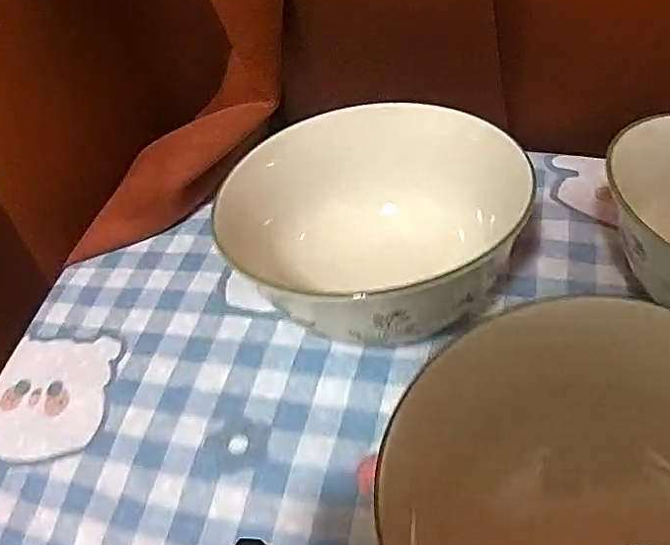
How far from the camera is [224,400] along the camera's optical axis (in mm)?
265

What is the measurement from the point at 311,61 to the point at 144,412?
0.208 meters

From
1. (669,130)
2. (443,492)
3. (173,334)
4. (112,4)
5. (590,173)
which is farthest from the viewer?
(112,4)

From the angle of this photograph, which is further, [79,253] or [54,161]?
[54,161]

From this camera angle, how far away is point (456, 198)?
0.892 ft

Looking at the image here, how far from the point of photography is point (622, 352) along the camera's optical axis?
171mm

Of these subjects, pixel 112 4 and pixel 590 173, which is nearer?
pixel 590 173

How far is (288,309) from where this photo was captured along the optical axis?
0.215m

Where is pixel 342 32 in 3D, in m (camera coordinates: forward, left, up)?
(0.315, 0.000, 0.132)

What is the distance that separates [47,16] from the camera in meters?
0.344

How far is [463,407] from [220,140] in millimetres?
223

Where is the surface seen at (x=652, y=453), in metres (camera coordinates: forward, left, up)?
(0.168, -0.101, -0.055)

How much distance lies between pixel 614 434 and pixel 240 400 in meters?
0.159

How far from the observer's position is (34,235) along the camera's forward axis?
0.421m

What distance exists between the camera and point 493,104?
0.343m

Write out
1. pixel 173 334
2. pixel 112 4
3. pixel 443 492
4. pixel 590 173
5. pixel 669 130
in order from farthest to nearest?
pixel 112 4 → pixel 590 173 → pixel 173 334 → pixel 669 130 → pixel 443 492

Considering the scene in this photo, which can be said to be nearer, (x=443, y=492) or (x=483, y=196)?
(x=443, y=492)

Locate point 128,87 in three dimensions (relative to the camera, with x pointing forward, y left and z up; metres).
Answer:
(0.417, 0.153, 0.140)

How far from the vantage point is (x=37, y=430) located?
0.273 meters

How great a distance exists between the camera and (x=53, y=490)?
9.72 inches

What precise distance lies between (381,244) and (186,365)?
10.8 cm

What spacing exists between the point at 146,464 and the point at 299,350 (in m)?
0.087

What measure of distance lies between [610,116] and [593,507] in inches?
9.69
